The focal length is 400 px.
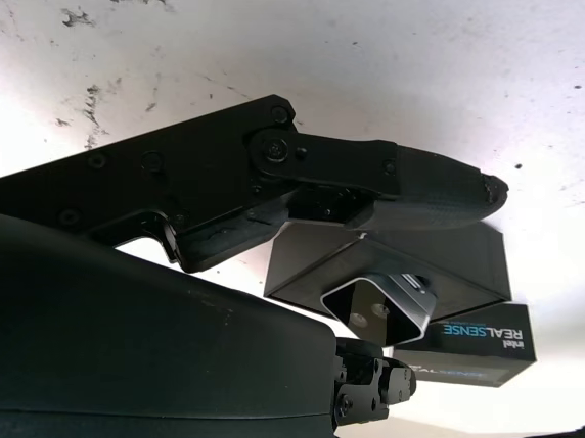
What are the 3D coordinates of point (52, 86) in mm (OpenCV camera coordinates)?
(-95, -53, 162)

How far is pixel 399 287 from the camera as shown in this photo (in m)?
0.178

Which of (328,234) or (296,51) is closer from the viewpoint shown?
(296,51)

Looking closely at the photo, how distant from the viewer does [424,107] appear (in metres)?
0.144

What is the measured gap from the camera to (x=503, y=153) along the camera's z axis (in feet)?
0.514

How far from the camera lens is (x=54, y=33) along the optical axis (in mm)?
140

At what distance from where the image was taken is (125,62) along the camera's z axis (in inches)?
5.77

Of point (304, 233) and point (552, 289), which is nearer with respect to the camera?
point (304, 233)

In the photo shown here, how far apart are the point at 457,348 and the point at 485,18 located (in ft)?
0.712

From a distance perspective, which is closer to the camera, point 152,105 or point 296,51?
point 296,51

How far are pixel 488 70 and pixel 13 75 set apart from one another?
17.5 cm

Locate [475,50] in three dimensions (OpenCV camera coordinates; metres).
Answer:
(0.056, -0.052, 0.123)

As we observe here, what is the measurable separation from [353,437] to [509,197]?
114.2 cm

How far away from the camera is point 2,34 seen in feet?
0.473

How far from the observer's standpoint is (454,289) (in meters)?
0.178

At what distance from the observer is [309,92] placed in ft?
0.478

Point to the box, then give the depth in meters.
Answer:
(450, 260), 0.168 meters

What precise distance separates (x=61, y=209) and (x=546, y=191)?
182mm
